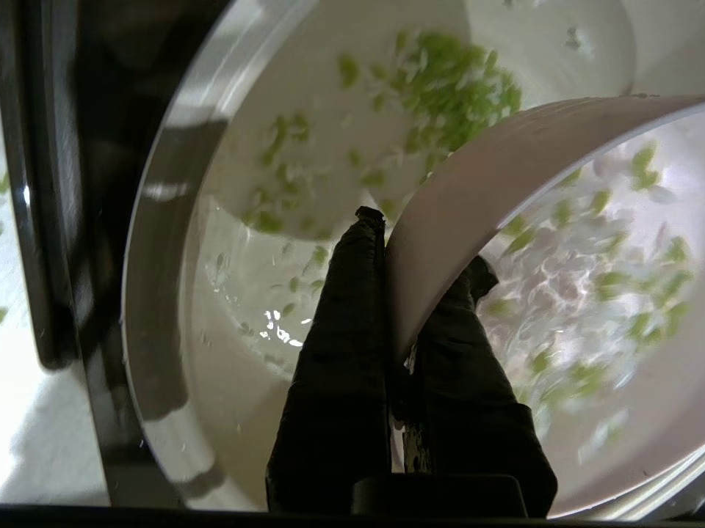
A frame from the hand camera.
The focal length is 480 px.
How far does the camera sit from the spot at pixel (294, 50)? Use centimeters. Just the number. 19.3
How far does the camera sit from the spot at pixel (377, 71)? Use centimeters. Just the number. 20.9
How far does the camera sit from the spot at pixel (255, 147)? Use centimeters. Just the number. 20.4
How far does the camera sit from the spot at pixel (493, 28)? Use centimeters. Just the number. 21.3
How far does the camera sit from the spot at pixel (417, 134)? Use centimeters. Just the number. 22.5
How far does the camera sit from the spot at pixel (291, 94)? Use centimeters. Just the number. 20.1
